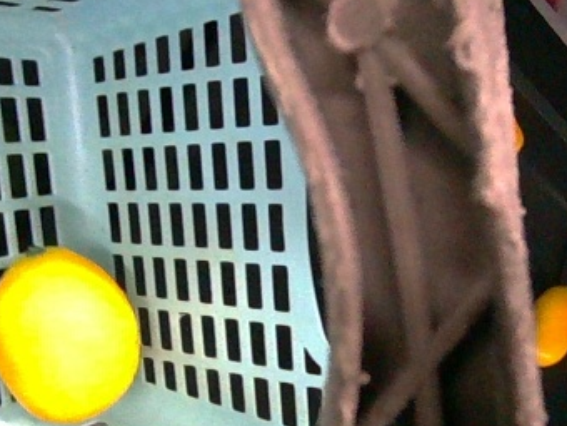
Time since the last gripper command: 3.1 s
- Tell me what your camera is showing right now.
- A round yellow fruit sits in a pale blue basket with slotted sides, with a greyish-brown ribbed part across the view and orange objects on a dark surface to the right.
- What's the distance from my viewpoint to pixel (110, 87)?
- Pixel (110, 87) sits about 0.322 m away.
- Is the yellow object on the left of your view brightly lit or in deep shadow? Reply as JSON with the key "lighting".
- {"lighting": "brightly lit"}
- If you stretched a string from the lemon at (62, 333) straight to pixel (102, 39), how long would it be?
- Looks like 0.136 m.
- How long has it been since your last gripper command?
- It has been 3.1 s since the last gripper command.
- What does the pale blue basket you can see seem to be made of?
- It seems to be made of plastic.
